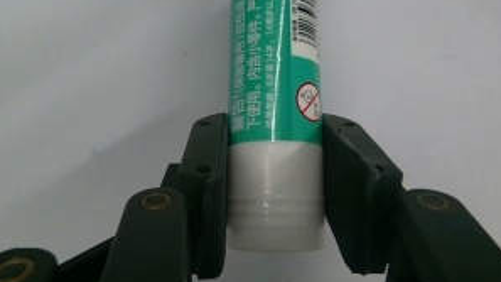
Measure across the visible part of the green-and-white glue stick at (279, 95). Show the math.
Real size ~ 2.4 cm
Edges: (230, 95), (319, 95)
Apparent size = 319 - 230 = 89 px
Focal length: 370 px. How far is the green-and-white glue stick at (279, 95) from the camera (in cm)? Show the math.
Depth = focal length * real size / apparent size = 370 * 2.4 / 89 = 10.0 cm
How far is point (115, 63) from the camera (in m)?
0.128
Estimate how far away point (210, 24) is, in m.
0.135
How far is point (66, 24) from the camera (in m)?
0.127
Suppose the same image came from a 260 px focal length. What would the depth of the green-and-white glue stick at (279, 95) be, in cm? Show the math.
Depth = focal length * real size / apparent size = 260 * 2.4 / 89 = 7.0 cm
